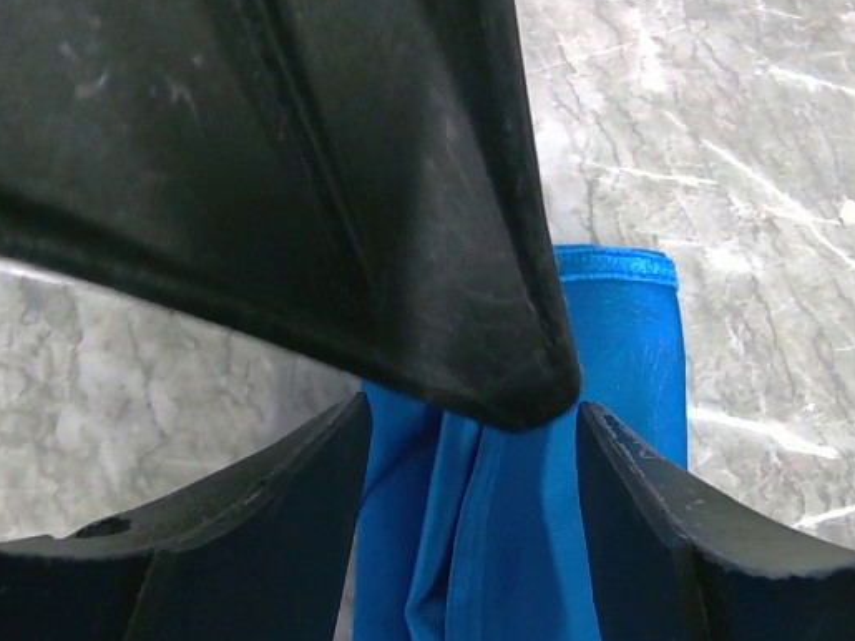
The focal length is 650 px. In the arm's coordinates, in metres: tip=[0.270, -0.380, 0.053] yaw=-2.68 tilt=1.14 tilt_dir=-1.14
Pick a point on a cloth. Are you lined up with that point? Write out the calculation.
Cloth: pixel (475, 631)
Going straight down, the gripper lands at: (471, 418)
Error right in the image ≈ 0.003 m
Error up in the image ≈ -0.050 m
Image right, in the arm's axes = (cos(yaw), sin(yaw)) = (cos(-2.68), sin(-2.68)) = (-0.895, -0.445)
Image up, in the arm's axes = (-sin(yaw), cos(yaw)) = (0.445, -0.895)
Move = error right × image right + error up × image up = 0.003 × (-0.895, -0.445) + (-0.050) × (0.445, -0.895) = (-0.025, 0.043) m
New position = tip + move = (0.270, -0.380) + (-0.025, 0.043) = (0.245, -0.337) m
Distance to move = √((-0.025)² + 0.043²) = 0.050 m
Lined up (within 0.02 m)? 0.050 ≥ 0.02, so no
